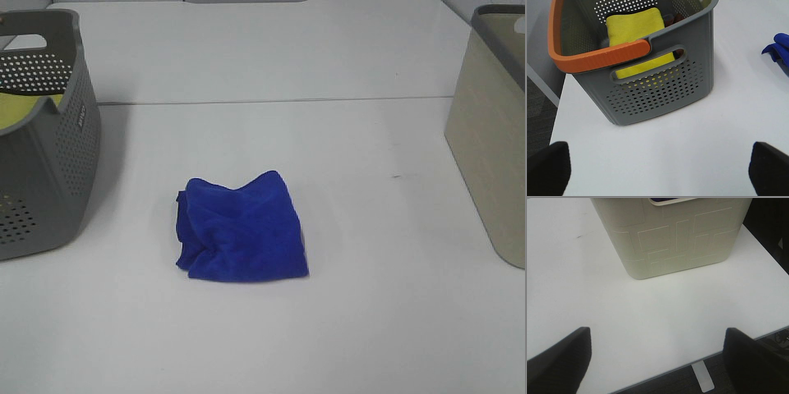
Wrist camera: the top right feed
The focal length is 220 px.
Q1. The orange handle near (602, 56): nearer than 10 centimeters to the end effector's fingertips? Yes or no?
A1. no

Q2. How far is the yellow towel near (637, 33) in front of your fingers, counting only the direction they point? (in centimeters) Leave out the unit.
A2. 44.0

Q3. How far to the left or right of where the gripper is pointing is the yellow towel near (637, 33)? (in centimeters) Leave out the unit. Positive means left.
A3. 4.9

